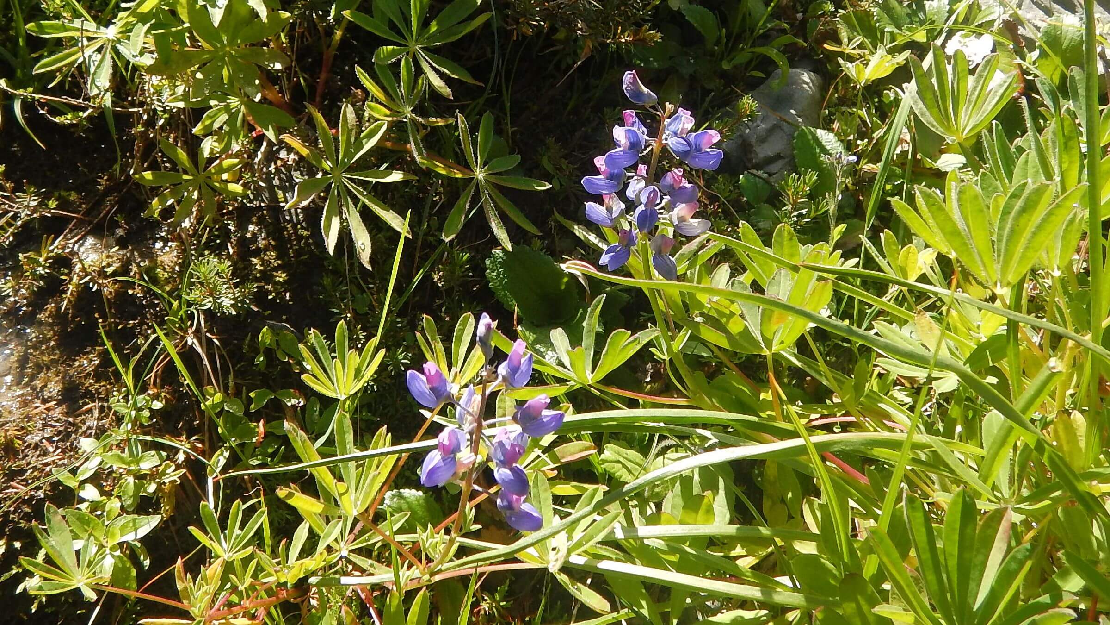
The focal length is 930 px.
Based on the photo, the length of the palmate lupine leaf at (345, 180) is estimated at five centimetres.
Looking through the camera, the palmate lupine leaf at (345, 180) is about thirty centimetres away.
